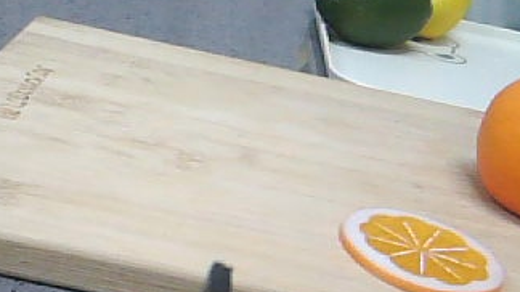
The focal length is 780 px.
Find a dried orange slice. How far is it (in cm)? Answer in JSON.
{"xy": [421, 255], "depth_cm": 28.1}
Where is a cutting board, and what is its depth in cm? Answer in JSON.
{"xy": [100, 162], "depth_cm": 30.6}
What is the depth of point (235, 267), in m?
0.260
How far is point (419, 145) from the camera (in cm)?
39.5
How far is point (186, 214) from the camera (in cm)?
28.4
